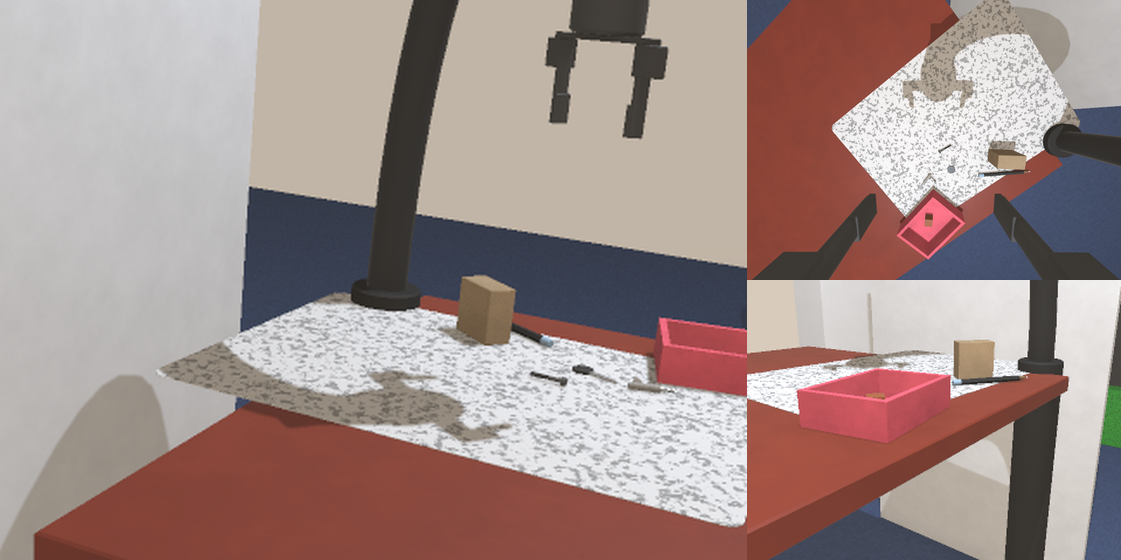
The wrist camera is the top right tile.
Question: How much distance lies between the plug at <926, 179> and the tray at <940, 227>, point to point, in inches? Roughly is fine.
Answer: about 6 in

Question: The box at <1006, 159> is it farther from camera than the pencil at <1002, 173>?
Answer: no

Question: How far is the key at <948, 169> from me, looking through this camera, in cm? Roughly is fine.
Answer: about 40 cm

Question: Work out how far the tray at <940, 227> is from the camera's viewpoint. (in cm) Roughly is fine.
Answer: about 42 cm

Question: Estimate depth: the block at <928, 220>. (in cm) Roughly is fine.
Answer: about 40 cm

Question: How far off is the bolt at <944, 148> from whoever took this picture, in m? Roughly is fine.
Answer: about 0.38 m

